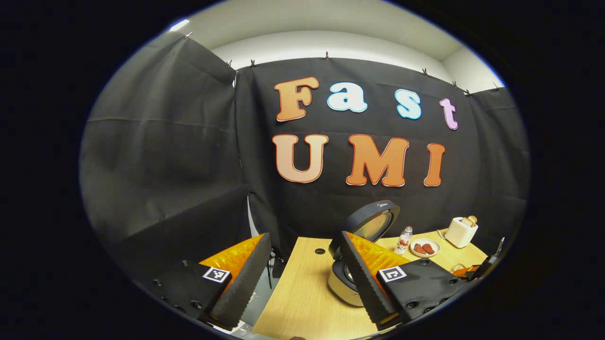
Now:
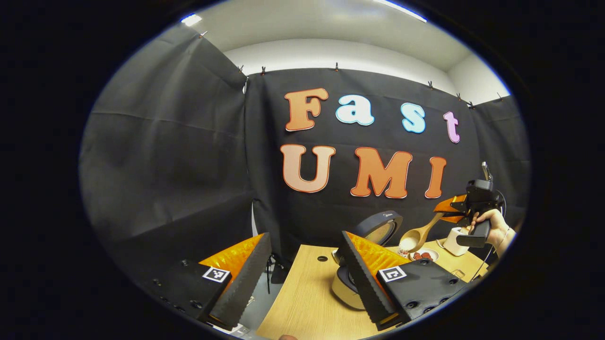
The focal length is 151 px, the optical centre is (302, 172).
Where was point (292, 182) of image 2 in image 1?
[286, 172]
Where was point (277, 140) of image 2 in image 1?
[269, 131]
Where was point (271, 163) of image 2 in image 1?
[264, 155]
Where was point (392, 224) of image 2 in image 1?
[388, 214]
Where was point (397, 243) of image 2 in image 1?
[396, 235]
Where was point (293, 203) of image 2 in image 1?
[288, 194]
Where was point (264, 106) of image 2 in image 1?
[254, 98]
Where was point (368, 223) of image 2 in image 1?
[363, 213]
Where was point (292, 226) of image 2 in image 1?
[289, 218]
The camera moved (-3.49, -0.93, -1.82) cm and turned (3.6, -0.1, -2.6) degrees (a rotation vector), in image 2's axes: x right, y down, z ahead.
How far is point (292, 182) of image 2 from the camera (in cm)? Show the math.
Match in image 1: (286, 172)
Lens distortion: small
With the camera's turn undone = (286, 172) rotated by (-3.6, 0.1, 2.6) degrees = (286, 181)
Shift in x = 286 - 292 = -6 px, too small to triangulate
Depth by eye ≈ 90.6 cm
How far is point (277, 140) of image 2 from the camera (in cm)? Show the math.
Match in image 1: (269, 131)
Lens distortion: too large to triangulate
Depth by eye ≈ 90.8 cm
